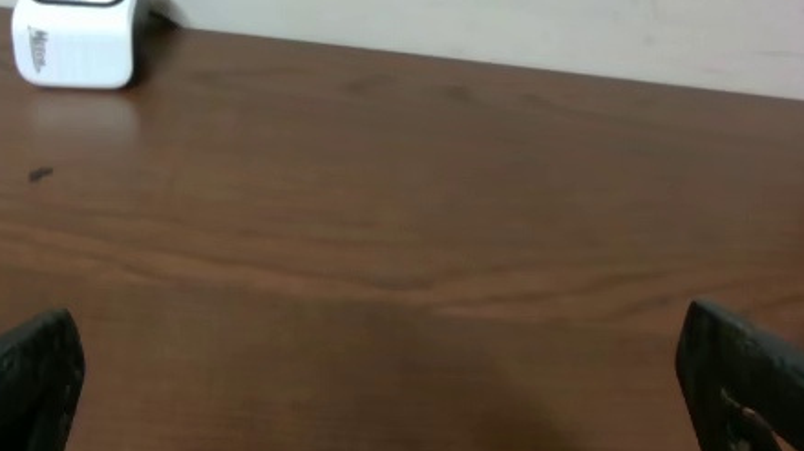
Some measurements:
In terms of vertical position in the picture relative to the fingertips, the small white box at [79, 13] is further up.
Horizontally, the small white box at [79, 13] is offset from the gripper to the left.
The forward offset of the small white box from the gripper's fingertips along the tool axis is 0.376 meters.
